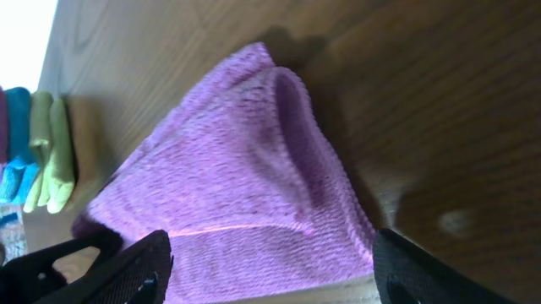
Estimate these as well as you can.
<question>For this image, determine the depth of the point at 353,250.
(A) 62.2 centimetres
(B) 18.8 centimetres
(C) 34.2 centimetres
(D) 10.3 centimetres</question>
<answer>(D) 10.3 centimetres</answer>
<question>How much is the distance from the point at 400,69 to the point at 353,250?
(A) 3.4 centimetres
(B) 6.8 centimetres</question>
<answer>(B) 6.8 centimetres</answer>
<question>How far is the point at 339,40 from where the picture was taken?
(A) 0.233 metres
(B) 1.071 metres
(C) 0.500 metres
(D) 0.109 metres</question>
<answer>(D) 0.109 metres</answer>
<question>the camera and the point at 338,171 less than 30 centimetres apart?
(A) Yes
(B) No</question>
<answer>(A) Yes</answer>
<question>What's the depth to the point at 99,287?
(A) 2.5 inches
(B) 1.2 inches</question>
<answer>(A) 2.5 inches</answer>
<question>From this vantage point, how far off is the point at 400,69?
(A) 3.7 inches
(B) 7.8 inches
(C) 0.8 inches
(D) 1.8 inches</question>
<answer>(A) 3.7 inches</answer>
